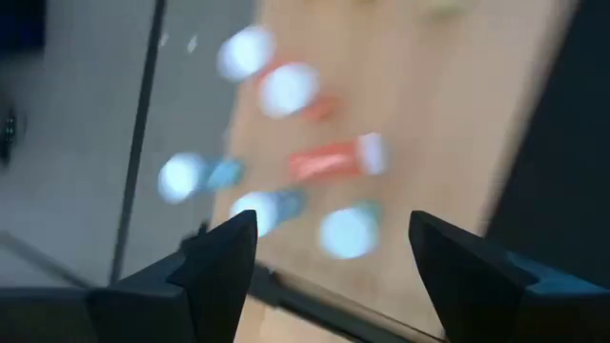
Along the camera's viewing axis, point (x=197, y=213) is 135cm out.
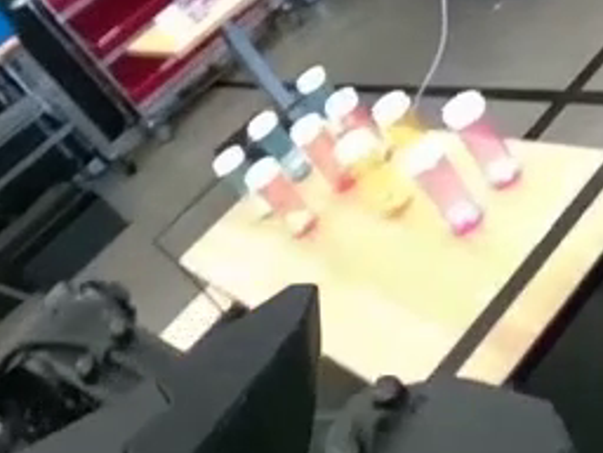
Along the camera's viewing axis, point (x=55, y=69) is 438cm out.
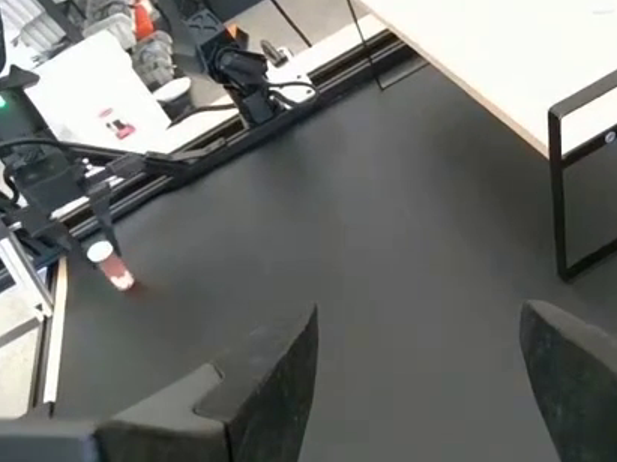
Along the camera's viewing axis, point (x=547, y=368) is 9cm out.
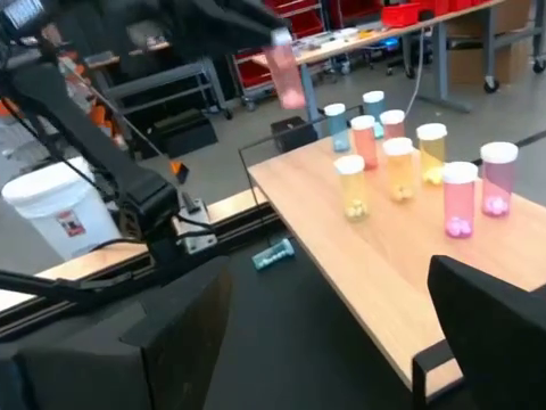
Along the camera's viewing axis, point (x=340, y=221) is 37cm out.
